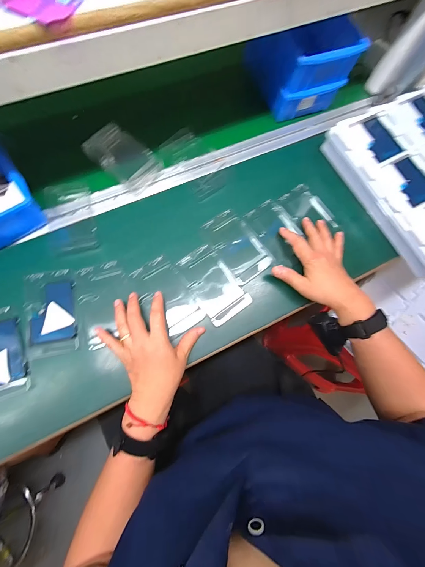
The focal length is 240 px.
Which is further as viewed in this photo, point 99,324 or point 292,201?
point 292,201

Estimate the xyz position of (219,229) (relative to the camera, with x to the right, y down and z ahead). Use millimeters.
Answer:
(13, -95, 427)

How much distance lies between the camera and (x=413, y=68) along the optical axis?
0.474 m

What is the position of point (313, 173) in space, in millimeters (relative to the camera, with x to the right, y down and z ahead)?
(213, -233, 513)

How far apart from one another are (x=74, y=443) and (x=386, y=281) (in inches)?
48.75

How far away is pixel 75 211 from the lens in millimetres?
413

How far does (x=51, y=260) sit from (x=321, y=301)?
425 millimetres

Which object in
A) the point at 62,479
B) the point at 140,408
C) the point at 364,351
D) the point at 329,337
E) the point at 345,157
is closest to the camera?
the point at 140,408

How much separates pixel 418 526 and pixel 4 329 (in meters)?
0.486

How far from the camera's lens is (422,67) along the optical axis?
0.470m

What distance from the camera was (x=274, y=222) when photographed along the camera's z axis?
17.41 inches

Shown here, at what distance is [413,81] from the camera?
0.492 meters

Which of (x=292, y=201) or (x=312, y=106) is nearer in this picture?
(x=292, y=201)

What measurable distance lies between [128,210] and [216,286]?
0.199 meters

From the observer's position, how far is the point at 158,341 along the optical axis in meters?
0.327

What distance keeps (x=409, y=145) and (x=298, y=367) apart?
2.478 feet

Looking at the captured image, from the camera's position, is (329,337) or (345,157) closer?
(329,337)

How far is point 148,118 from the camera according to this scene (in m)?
0.533

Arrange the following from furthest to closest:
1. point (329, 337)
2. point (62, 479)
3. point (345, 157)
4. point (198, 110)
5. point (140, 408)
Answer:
1. point (62, 479)
2. point (198, 110)
3. point (345, 157)
4. point (329, 337)
5. point (140, 408)

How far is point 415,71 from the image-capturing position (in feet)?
1.564

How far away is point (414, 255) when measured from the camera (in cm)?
42.1

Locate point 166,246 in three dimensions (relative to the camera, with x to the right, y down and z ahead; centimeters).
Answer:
(-7.7, -6.2, 40.8)

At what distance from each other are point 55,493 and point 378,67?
5.038 feet
